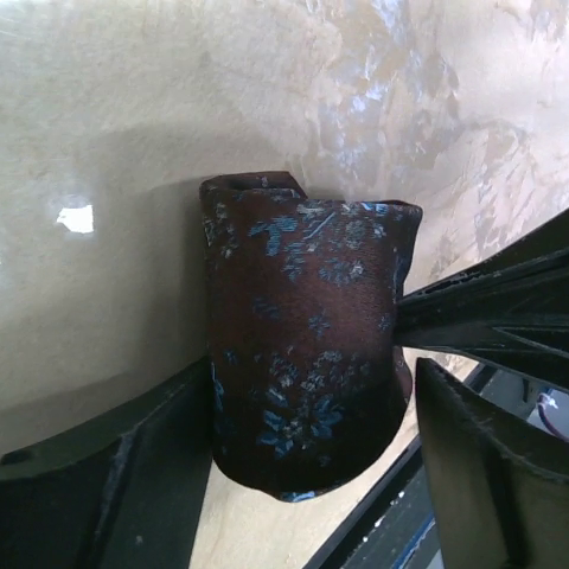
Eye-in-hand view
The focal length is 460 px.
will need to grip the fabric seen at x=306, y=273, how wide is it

Approx. 4.6 centimetres

